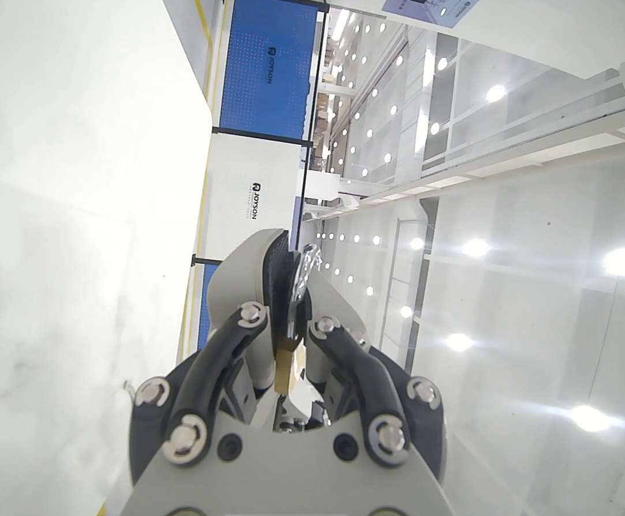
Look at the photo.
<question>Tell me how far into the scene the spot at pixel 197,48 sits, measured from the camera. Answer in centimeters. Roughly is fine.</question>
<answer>209 cm</answer>
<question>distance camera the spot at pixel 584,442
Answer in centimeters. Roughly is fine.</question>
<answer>495 cm</answer>
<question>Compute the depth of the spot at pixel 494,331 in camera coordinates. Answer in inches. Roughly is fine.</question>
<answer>280 in</answer>
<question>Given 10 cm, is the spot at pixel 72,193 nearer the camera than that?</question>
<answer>nope</answer>
